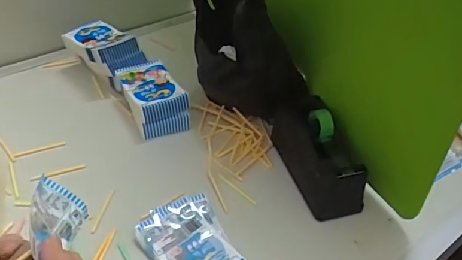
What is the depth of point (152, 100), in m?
0.602
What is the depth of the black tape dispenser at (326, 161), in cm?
53.7
